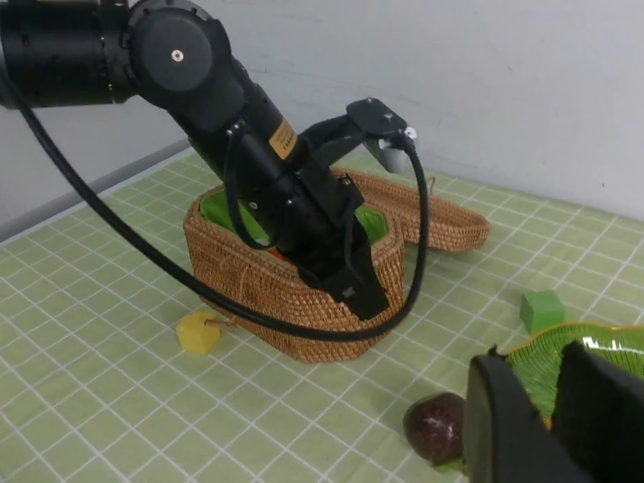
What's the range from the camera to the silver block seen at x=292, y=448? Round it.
Can't see any silver block.
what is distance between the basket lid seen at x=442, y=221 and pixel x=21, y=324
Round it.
57 centimeters.
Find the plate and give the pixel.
x=643, y=356
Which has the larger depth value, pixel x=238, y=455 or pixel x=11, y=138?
Pixel x=11, y=138.
